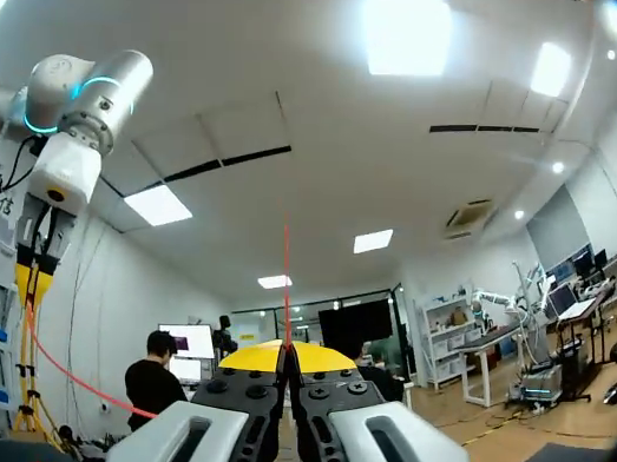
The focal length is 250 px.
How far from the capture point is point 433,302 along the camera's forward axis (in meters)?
4.19

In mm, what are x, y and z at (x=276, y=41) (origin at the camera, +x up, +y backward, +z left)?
(1128, -1157, 162)

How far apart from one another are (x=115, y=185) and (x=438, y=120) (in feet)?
10.15

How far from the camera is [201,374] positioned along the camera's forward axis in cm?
195.5

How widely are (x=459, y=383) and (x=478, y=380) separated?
0.43 meters

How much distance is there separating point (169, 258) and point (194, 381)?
2.16m

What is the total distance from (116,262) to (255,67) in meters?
2.74

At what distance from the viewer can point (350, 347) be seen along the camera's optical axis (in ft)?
4.50

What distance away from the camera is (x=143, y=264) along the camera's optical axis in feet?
9.76

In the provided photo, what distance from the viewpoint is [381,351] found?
5.14 meters

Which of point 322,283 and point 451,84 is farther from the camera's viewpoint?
point 322,283

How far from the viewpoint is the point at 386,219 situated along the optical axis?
127.58 inches

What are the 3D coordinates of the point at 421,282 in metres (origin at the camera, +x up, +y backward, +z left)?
(-0.996, -4.496, -2.254)

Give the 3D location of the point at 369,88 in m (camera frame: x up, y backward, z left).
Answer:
(1.017, -1.544, -0.458)

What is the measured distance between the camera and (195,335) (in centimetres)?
208.9

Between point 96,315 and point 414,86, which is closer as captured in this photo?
point 414,86

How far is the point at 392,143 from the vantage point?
2.05 metres

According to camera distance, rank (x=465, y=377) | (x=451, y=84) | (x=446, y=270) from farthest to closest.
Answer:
(x=446, y=270) → (x=465, y=377) → (x=451, y=84)

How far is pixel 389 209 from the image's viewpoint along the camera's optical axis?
3014 millimetres

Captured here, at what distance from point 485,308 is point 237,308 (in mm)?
5781

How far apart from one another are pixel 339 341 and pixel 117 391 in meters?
2.60

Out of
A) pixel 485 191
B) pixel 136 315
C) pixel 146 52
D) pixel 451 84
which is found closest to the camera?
pixel 146 52

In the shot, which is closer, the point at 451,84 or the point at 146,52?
the point at 146,52
